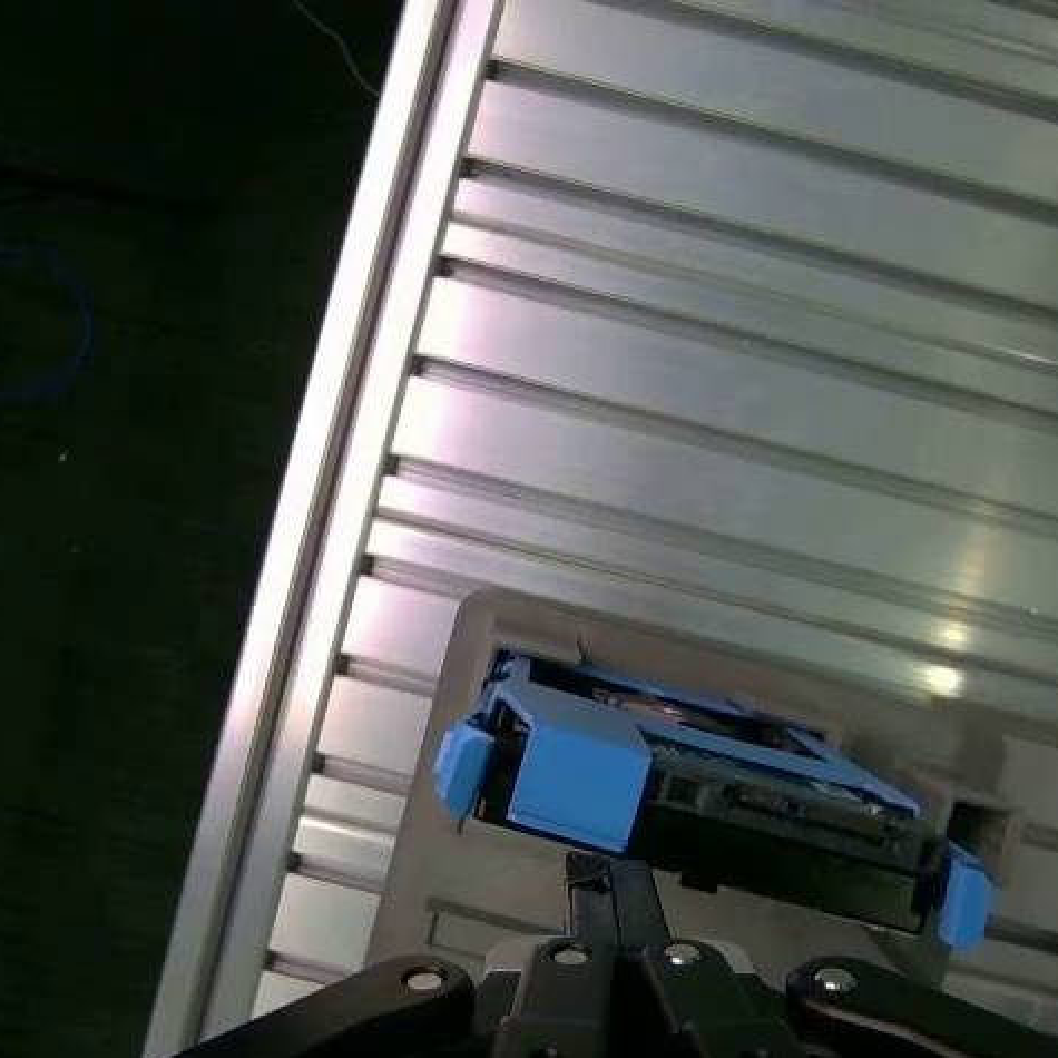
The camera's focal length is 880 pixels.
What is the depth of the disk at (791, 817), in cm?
18.2
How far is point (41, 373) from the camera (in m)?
1.161
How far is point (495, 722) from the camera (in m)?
0.203
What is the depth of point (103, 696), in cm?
115.2
